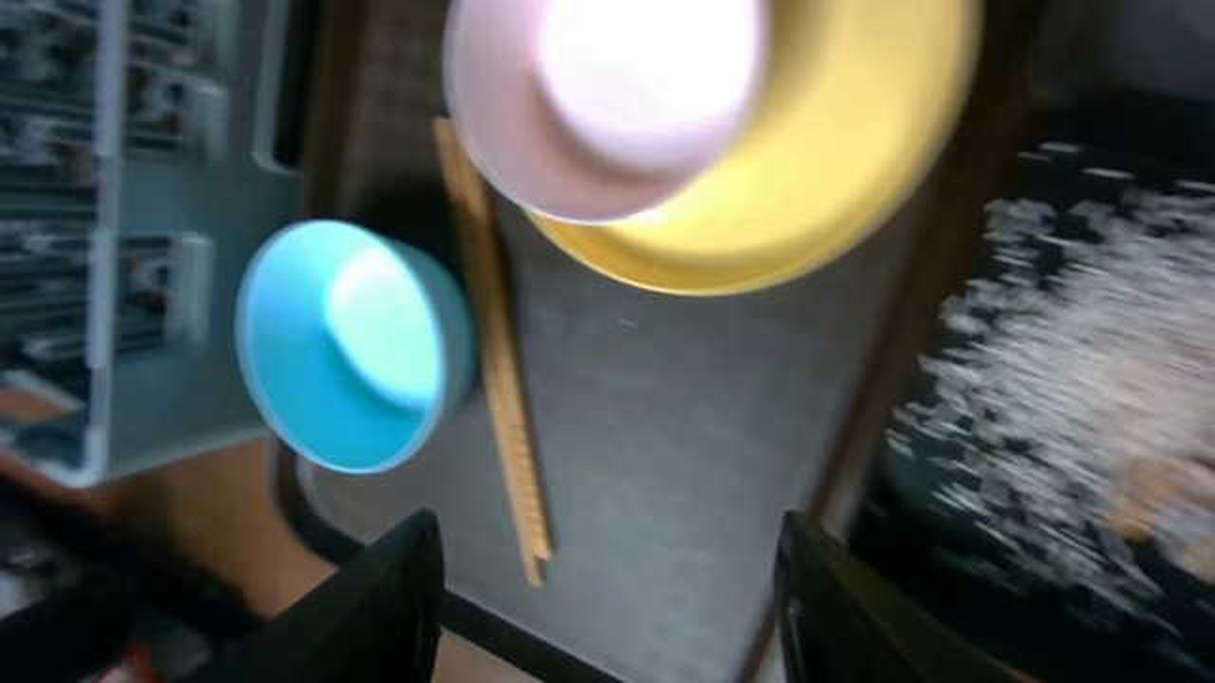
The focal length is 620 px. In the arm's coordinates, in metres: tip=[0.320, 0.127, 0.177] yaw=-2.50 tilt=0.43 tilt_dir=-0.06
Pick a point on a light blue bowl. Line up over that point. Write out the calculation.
Light blue bowl: at (352, 310)
Going straight down, the gripper lands at: (744, 357)
Gap right in the image: about -0.211 m
Gap up in the image: about 0.012 m
Image right, in the arm's axes = (cos(yaw), sin(yaw)) = (cos(-2.50), sin(-2.50)) = (-0.801, -0.598)
Image up, in the arm's axes = (-sin(yaw), cos(yaw)) = (0.598, -0.801)
Move = gap right * image right + gap up * image up = -0.211 * (-0.801, -0.598) + 0.012 * (0.598, -0.801) = (0.176, 0.117) m
Target = tip + move = (0.320, 0.127) + (0.176, 0.117) = (0.496, 0.244) m
Distance to move = sqrt(0.176^2 + 0.117^2) = 0.211 m
Already lined up (within 0.02 m)? 0.211 >= 0.02, so no
